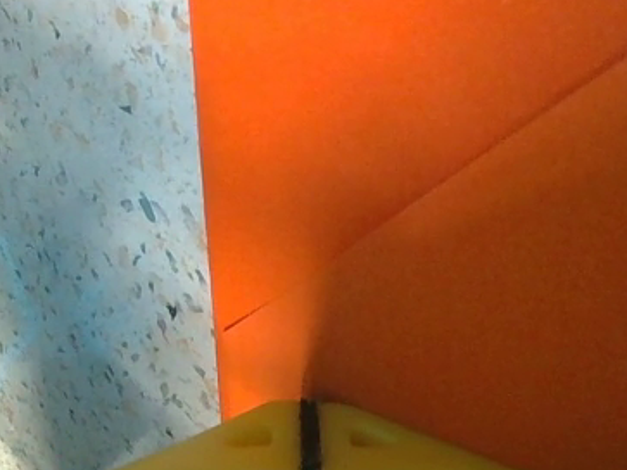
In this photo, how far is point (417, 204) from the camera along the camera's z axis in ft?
0.230

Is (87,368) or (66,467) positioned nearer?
(87,368)

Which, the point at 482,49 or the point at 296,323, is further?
the point at 296,323

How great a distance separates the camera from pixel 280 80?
2.99 inches

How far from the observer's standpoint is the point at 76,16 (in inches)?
4.12

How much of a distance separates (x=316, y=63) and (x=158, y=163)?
4.0 centimetres

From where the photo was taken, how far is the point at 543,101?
5.8 centimetres

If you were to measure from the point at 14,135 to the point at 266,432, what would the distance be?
0.087 m

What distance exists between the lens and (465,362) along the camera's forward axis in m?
0.072

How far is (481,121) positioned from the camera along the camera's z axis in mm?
62

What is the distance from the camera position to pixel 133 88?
0.330 ft

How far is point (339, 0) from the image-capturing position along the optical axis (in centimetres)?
6.7

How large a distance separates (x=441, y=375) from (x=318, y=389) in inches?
0.78

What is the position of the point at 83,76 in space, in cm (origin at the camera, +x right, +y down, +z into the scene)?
(-3.8, -2.6, 10.9)

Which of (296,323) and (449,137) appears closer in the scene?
(449,137)

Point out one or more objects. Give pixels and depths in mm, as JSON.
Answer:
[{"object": "paper", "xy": [474, 23], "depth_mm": 59}]

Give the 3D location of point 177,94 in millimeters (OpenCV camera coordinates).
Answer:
(-19, -20, 94)

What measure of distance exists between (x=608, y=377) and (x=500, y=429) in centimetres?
1.4
